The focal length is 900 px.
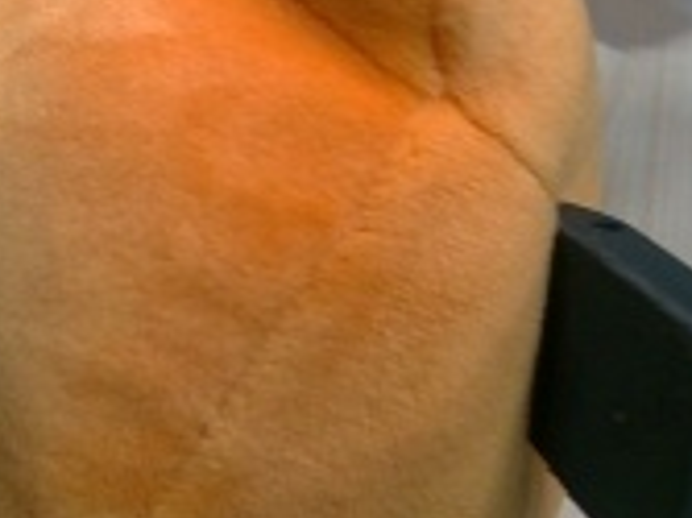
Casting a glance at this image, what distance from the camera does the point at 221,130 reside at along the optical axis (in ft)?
0.250

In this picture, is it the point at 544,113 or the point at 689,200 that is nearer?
the point at 544,113

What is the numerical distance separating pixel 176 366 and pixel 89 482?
0.039 ft

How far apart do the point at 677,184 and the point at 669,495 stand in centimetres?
20.9

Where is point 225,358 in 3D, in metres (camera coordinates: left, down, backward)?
(0.010, 0.008, -0.073)

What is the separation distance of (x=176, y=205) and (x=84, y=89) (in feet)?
0.046

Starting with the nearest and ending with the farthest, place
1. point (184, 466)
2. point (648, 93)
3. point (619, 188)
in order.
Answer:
point (184, 466) < point (619, 188) < point (648, 93)

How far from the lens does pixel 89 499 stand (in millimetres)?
72

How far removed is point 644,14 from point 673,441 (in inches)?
3.15

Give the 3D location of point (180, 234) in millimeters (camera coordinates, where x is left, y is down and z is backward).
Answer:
(14, -2, -74)

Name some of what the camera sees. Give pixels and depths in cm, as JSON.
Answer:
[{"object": "soft orange plush toy", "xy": [205, 321], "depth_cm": 7.3}]

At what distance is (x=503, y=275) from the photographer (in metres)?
0.081

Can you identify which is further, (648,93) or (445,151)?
(648,93)

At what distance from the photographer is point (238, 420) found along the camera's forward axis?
0.073 m

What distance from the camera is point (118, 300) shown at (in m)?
0.074

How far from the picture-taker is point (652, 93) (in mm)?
307

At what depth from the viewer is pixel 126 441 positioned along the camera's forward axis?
2.84 inches

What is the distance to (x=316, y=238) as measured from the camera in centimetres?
7.5
